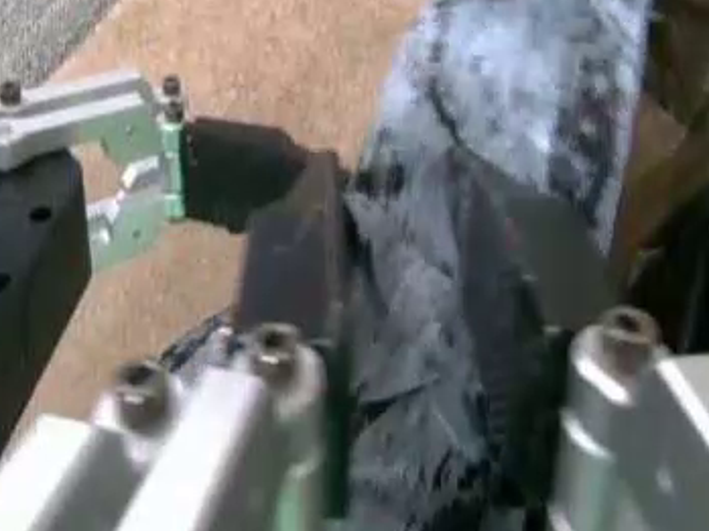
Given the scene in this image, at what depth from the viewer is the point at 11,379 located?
13.3 centimetres

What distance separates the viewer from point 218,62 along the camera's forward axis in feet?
1.616

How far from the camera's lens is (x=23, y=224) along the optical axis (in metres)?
0.142

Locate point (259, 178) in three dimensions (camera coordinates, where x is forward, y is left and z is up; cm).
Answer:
(19.5, 2.9, 2.0)

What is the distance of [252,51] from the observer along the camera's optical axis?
496 mm

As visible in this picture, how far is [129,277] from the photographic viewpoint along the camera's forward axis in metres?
0.438

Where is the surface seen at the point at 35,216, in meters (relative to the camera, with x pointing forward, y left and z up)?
(0.147, 0.073, 0.008)

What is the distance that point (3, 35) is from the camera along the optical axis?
20.16 inches

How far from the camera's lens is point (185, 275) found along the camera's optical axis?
43.7 centimetres

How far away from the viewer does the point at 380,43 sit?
0.497m

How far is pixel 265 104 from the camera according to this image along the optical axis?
47.9cm
